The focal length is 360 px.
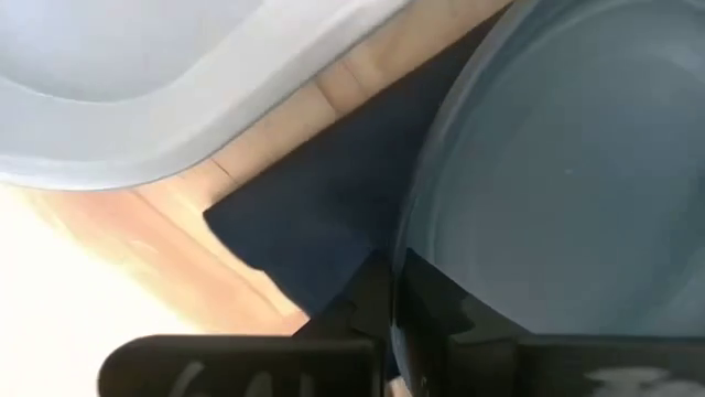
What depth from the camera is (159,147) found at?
97 mm

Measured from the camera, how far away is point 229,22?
4.04 inches

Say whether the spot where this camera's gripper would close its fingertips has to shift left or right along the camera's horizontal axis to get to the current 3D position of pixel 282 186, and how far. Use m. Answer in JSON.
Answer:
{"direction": "left", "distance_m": 0.036}

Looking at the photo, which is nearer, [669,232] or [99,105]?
[99,105]

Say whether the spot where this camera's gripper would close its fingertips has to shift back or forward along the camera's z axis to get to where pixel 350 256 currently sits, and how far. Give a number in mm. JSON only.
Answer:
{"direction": "forward", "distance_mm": 35}

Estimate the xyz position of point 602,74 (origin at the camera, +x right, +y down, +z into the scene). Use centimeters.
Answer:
(8.0, -4.1, 11.4)

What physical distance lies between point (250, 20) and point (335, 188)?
59 millimetres

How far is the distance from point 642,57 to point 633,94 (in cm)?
1.1

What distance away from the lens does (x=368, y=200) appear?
132mm

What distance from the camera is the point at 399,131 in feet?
0.40

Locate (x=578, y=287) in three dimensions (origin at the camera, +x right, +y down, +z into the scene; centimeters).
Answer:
(9.1, 3.5, 14.3)

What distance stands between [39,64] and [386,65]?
0.328 ft

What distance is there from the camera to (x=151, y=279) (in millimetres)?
141

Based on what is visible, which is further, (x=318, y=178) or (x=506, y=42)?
(x=318, y=178)

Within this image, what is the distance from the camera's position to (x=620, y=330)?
15.4cm

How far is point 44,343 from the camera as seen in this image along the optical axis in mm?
146

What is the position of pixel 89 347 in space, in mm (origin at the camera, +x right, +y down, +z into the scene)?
(-112, 63, 151)

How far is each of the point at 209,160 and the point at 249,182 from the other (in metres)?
0.01

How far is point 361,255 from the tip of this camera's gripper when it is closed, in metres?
0.04

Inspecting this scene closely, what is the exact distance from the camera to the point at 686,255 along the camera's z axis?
14.8cm

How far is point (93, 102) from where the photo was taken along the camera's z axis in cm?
10.2

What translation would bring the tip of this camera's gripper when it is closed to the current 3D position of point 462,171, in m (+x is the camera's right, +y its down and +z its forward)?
(0.025, -0.028, 0.007)

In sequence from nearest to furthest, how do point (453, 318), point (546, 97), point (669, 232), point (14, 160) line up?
point (453, 318) < point (14, 160) < point (546, 97) < point (669, 232)

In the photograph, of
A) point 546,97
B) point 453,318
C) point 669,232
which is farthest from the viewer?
point 669,232

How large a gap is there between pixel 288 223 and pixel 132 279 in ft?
0.22

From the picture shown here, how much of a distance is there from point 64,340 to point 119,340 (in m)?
0.02
